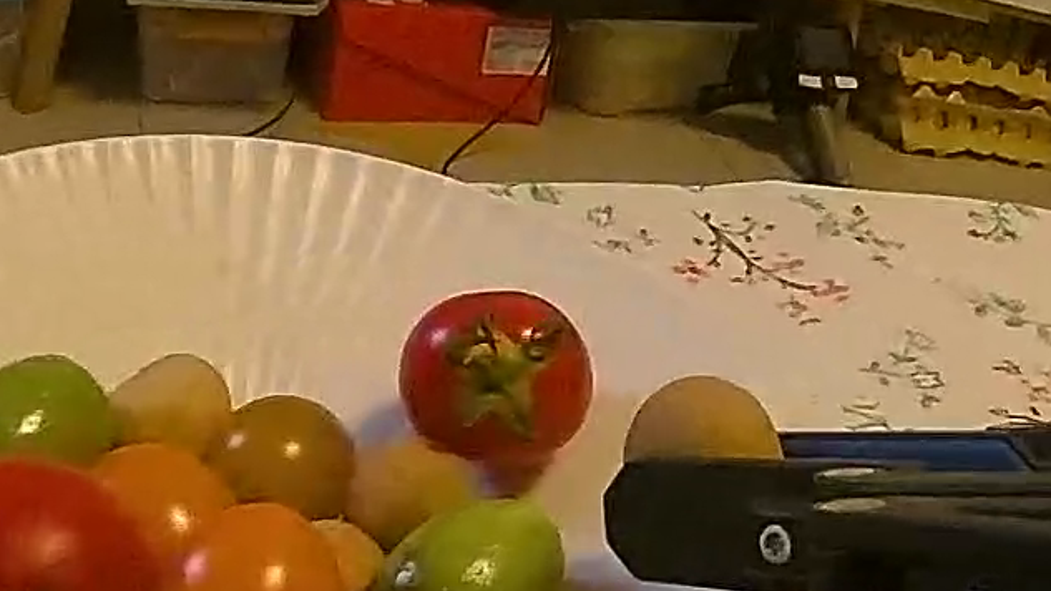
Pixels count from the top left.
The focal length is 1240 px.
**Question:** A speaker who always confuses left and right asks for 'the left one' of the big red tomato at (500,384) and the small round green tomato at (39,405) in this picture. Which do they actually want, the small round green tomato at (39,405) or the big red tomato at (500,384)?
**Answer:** The big red tomato.

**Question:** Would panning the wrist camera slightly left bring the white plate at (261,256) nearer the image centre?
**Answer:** Yes.

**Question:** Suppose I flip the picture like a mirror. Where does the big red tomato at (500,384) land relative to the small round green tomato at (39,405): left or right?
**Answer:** Left.

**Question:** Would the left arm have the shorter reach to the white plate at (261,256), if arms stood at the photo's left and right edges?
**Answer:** Yes.

